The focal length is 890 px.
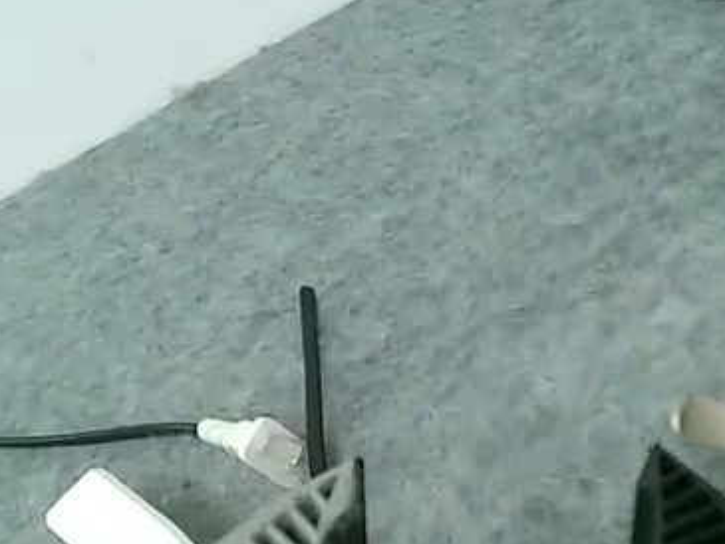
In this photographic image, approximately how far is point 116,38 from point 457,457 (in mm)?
279

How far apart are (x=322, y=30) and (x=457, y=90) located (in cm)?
10.6

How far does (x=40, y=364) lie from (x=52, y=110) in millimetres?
142

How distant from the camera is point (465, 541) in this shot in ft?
0.77

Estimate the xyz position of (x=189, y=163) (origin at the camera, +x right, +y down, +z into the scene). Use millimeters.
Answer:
(-76, -48, 415)

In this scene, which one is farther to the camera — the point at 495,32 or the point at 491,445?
the point at 495,32

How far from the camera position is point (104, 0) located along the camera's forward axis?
1.394ft

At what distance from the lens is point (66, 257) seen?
1.301 ft

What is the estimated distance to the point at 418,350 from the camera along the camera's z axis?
0.29 metres

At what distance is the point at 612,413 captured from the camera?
0.24m

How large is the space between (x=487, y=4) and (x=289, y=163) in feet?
0.41

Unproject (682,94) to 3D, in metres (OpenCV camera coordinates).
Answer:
(0.120, -0.067, 0.331)

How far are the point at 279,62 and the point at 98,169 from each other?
0.10m

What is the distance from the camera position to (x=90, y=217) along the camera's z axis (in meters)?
0.41

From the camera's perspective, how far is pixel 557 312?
278 mm

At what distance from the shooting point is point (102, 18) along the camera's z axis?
42.8 centimetres

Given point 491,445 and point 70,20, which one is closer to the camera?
point 491,445

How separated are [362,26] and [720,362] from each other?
0.886 ft

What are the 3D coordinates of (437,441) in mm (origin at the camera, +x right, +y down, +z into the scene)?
(22, 50, 260)

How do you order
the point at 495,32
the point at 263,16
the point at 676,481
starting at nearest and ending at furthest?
the point at 676,481, the point at 495,32, the point at 263,16

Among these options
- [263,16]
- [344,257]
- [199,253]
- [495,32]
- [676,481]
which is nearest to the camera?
[676,481]

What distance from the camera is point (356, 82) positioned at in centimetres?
41.5

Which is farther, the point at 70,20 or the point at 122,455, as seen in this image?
the point at 70,20
